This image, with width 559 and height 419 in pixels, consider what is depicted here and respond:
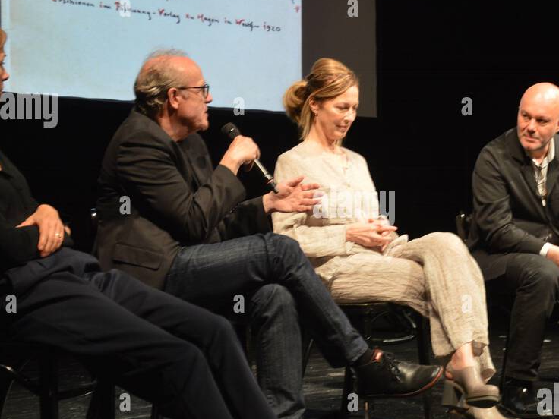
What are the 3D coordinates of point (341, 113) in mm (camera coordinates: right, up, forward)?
(188, 291, 2968)

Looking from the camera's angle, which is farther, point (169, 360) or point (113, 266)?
point (113, 266)

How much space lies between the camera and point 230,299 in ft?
7.52

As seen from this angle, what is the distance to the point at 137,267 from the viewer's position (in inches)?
87.4

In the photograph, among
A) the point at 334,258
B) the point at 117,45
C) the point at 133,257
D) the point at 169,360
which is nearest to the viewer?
the point at 169,360

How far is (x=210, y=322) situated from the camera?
6.34 ft

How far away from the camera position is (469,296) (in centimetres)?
270

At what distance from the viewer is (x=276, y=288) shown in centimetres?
230

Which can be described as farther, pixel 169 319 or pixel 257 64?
pixel 257 64

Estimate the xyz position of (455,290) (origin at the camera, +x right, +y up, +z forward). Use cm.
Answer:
(49, -23, 271)

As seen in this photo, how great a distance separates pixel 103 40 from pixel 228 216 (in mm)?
1359

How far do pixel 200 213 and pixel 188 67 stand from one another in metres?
0.38

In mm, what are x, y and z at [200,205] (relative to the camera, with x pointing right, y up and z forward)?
(-180, 9, 2280)

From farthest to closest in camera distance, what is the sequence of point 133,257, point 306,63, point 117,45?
point 306,63 > point 117,45 > point 133,257

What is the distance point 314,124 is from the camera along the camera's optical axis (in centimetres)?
303

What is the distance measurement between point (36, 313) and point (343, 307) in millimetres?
1143

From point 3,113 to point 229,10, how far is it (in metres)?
1.08

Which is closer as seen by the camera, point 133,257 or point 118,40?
point 133,257

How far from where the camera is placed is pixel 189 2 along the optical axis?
3966 mm

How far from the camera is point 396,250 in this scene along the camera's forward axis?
9.53 ft

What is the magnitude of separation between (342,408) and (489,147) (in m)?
1.02

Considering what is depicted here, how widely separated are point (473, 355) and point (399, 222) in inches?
114

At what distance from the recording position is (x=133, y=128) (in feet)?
7.50
